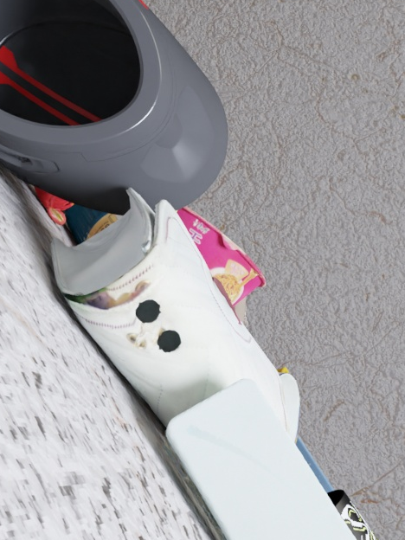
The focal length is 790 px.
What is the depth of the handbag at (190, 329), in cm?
58.1
